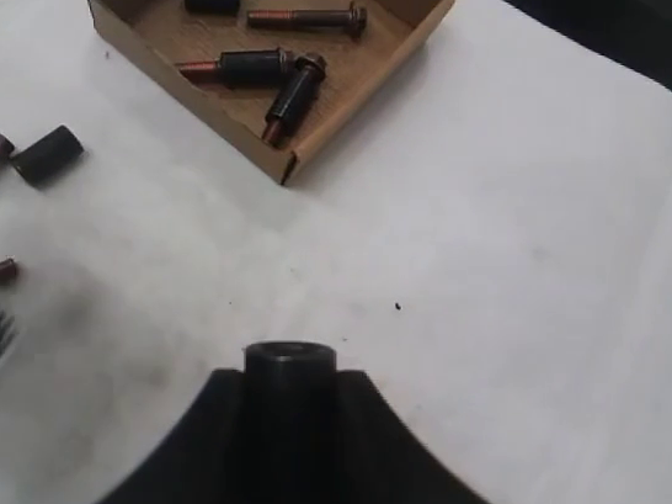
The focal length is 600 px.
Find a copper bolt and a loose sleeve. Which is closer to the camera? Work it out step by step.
Copper bolt: at (309, 20), depth ≈ 37.9 cm
Loose sleeve: at (48, 155), depth ≈ 31.8 cm
Depths: 31.8 < 37.9
Closer: loose sleeve
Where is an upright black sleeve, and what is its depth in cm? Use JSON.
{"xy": [288, 452], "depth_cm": 10.4}
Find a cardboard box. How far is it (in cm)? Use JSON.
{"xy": [144, 52], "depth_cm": 33.4}
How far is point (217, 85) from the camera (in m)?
0.36
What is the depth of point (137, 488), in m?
0.08
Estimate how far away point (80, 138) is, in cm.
34.0
